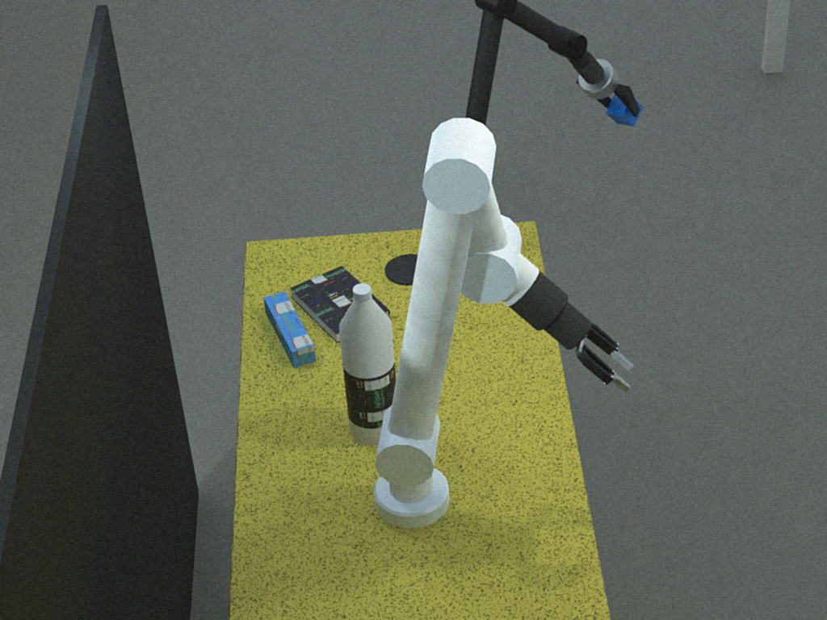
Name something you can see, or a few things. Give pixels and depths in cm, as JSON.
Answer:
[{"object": "box", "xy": [289, 329], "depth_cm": 304.7}, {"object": "book", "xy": [329, 299], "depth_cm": 313.9}]

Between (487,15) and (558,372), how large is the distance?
65.6cm

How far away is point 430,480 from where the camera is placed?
2.69 meters

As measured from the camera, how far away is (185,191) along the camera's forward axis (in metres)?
4.75

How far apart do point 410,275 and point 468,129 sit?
0.94 m

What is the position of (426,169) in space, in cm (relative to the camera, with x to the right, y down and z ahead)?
(1.8, -19.2, 225.7)

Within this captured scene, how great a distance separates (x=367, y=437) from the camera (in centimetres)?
284.0

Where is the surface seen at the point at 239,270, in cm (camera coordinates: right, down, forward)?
(-46.9, -10.6, 443.9)

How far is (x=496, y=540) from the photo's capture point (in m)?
2.66

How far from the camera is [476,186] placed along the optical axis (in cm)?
226.0

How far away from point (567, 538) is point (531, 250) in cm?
77.7

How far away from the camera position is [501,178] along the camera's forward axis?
471.5 centimetres

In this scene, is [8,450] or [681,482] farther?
[681,482]

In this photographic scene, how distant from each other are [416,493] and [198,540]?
1.13 metres

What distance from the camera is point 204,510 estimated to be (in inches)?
147.37

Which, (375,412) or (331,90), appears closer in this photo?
(375,412)

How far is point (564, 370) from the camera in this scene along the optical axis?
4056 millimetres
